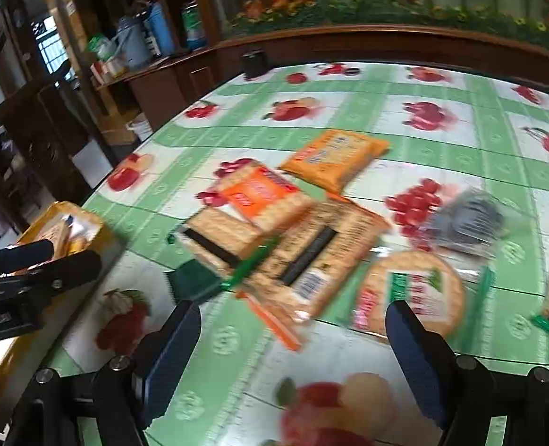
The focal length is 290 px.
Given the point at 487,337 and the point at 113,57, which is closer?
the point at 487,337

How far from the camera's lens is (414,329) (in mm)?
85

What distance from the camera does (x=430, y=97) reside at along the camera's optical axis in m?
0.386

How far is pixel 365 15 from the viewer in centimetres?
97.2

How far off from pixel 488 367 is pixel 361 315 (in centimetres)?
9.9

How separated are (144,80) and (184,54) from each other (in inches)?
11.26

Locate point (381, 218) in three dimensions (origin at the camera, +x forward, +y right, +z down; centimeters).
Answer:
(22.2, 8.6, -0.4)

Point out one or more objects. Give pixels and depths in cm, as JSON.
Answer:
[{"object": "green-and-white fruit-print cloth", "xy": [461, 133], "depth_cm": 30.7}, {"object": "yellow tray", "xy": [98, 227], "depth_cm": 29.1}, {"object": "orange-labelled pack", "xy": [263, 194], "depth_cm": 27.2}, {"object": "round biscuit pack", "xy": [412, 293], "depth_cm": 17.2}, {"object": "yellow-orange pack", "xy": [334, 156], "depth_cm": 29.0}, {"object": "dark wrapper", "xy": [466, 223], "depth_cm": 17.2}]

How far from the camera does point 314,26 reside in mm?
1073

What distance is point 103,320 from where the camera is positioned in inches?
9.37

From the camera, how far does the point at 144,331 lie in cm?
22.1

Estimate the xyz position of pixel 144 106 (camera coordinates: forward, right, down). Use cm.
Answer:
(159.0, -82.5, -72.6)

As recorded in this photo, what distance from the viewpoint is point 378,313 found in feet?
0.559

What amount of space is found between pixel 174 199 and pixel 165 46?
5.095 ft

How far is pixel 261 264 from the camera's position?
219 mm

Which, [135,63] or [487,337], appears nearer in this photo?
[487,337]

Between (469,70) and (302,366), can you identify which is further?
(469,70)

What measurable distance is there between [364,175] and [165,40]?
5.397 feet
